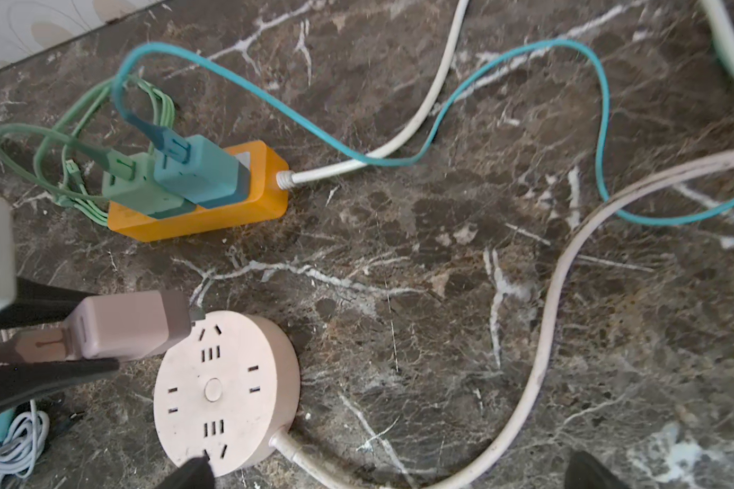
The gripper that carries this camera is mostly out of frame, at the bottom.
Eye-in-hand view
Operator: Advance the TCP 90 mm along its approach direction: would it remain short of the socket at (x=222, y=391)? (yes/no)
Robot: yes
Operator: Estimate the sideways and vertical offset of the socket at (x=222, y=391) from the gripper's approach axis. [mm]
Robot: 109 to the left, 87 down
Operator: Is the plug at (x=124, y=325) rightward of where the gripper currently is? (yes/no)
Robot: no
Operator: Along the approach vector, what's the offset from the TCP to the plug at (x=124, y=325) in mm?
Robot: 83
